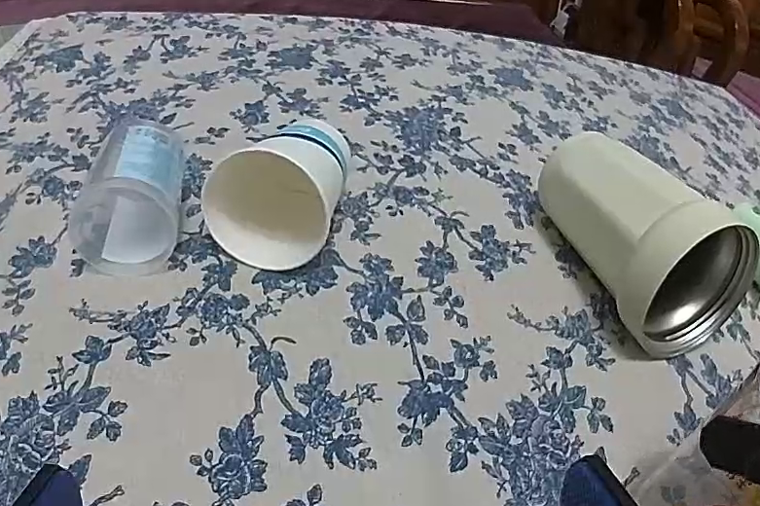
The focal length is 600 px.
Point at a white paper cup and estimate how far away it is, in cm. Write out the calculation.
Location: (271, 203)
Endpoints: (213, 169), (334, 211)
Size in the image = √((334 − 213)² + (211 − 169)²) = 128 px
Physical size ≈ 6.7 cm
Depth = focal length × physical size / size in the image = 600 × 6.7 / 128 = 31.4 cm
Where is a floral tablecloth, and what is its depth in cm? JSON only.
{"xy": [286, 415], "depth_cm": 26.0}
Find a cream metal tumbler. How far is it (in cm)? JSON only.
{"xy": [646, 245], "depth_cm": 27.3}
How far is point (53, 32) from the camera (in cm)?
59.0
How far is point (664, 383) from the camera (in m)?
0.29
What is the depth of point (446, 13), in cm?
111.5
